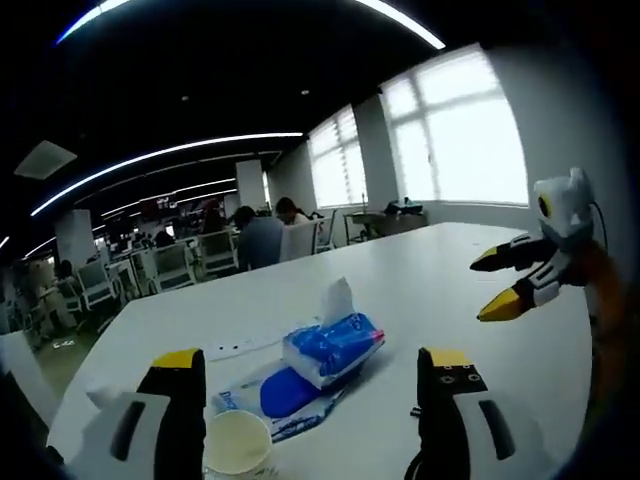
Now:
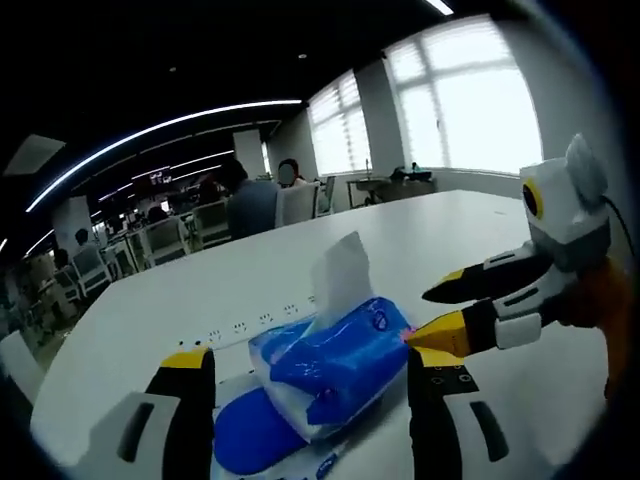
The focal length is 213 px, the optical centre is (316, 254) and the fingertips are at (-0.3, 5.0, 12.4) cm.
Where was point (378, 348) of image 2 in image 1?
[356, 337]
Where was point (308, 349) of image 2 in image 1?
[321, 336]
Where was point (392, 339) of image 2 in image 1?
[364, 334]
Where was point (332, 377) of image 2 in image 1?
[332, 349]
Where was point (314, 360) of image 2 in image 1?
[324, 340]
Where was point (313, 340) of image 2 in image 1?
[323, 332]
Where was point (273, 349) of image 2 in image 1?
[301, 338]
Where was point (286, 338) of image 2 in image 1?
[309, 332]
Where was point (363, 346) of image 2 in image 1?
[347, 335]
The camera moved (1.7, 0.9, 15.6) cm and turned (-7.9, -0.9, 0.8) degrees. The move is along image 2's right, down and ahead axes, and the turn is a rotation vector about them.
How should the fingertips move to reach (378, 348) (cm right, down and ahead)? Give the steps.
Same point in image 1: (356, 337)
Lens distortion: too large to triangulate
Estimated depth ≈ 13.9 cm
Right of the camera ≈ 4.5 cm
Down from the camera ≈ 6.8 cm
From the fingertips = (right, down, depth) - fingertips = (4.5, 6.8, 13.9) - (-0.3, 5.0, 12.4) = (4.8, 1.8, 1.5) cm
Would closing now pinch that exact spot? no
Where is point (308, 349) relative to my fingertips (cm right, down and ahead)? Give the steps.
Same point in image 1: (321, 336)
Lens distortion: small
With the camera's turn undone = (321, 336) rotated by (7.9, 0.9, -0.8) degrees = (325, 304)
Disparity in y = 304 - 349 = -45 px
Pixels from centre = 304 - 254 = 50 px
Depth = (focal length · move down - pixels from centre · move ahead) / disparity = (213 · 0.9 - 50 · 15.6) / (-45) = (191.7 - 780) / (-45) = -588.3 / (-45) = 13.1 cm
Right of the camera ≈ -0.5 cm
Down from the camera ≈ 6.3 cm
From the fingertips = (right, down, depth) - fingertips = (-0.5, 6.3, 13.1) - (-0.3, 5.0, 12.4) = (-0.2, 1.3, 0.7) cm
Would closing now pinch that exact spot? maybe
